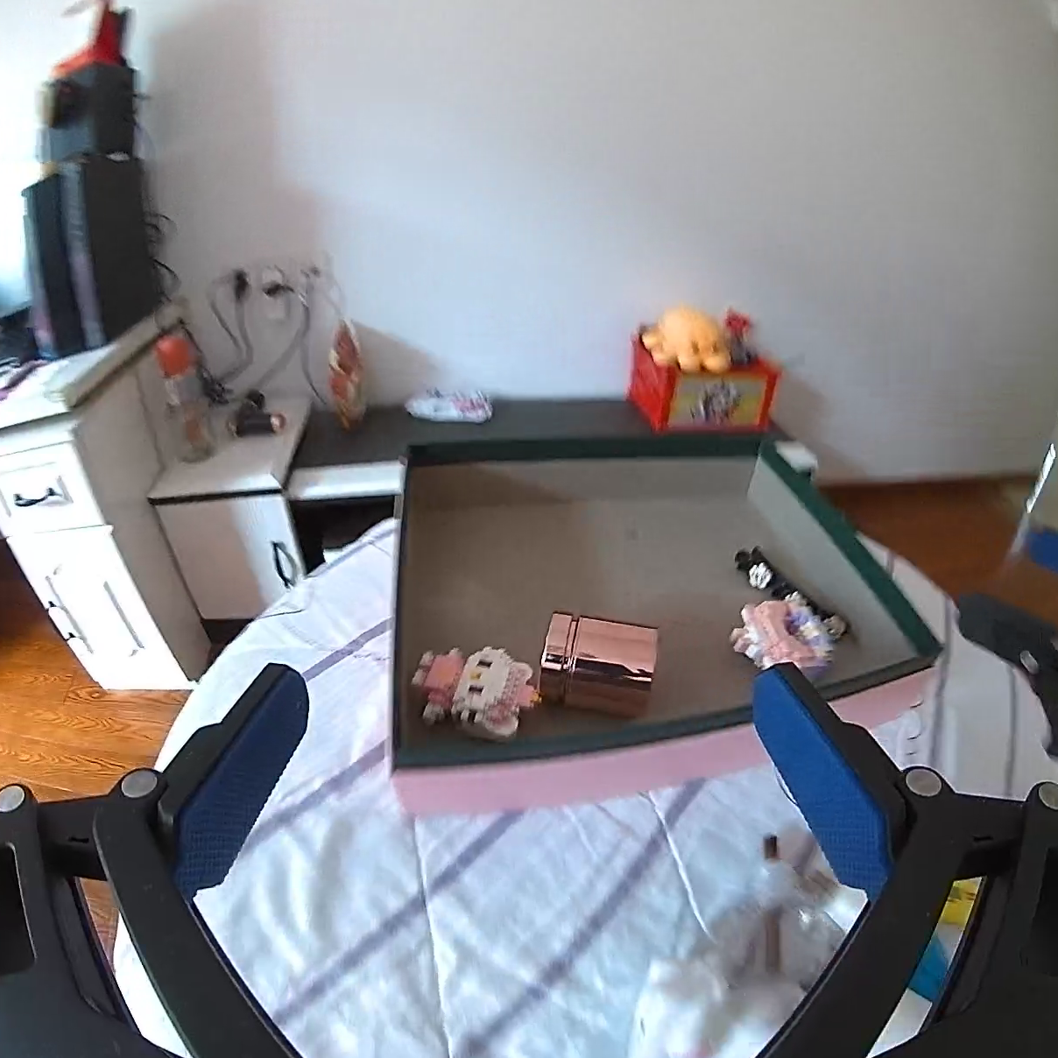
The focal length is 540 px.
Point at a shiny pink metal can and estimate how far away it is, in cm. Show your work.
Pixel: (601, 663)
Edges: (542, 657), (654, 675)
Apparent size = √((654 − 542)² + (675 − 657)²) = 113 px
Real size ≈ 5.1 cm
Distance from the camera = focal length × real size / apparent size = 540 × 5.1 / 113 = 24.4 cm
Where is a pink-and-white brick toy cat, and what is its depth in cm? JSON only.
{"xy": [476, 687], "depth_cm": 24.1}
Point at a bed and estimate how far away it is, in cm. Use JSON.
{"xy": [540, 898], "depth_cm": 18.1}
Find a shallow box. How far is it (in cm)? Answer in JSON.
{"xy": [844, 541], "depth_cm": 30.9}
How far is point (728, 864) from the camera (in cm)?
19.1
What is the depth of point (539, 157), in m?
1.02
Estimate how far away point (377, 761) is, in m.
0.23
